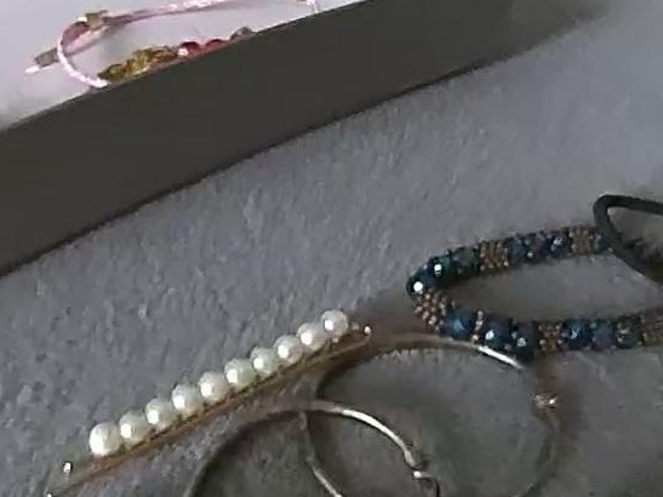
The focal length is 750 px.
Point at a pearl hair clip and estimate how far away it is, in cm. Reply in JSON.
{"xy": [116, 440], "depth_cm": 12.9}
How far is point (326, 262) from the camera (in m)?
0.168
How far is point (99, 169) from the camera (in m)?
0.157
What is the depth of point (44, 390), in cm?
13.8
